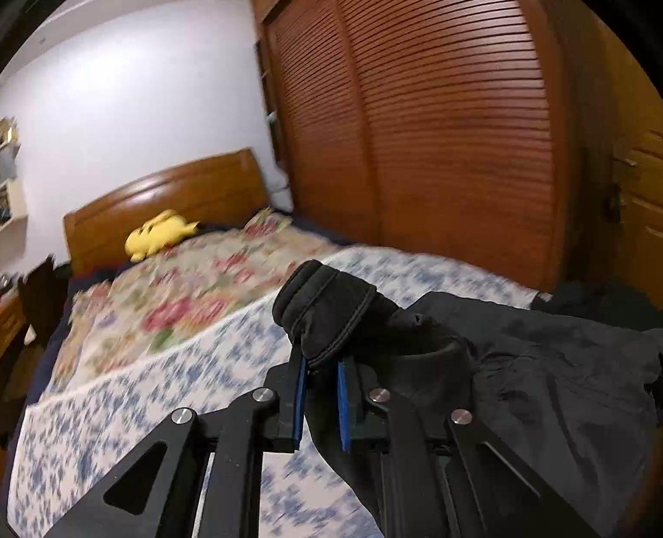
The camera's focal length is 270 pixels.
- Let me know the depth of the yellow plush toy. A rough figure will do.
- around 1304 millimeters
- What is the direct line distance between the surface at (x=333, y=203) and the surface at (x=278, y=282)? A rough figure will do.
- around 642 millimeters
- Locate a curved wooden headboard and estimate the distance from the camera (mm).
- (x=169, y=196), 1428 millimeters
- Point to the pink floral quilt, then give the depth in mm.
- (x=186, y=291), 908 millimeters
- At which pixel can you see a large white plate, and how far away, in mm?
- This image doesn't seem to have a large white plate in it.
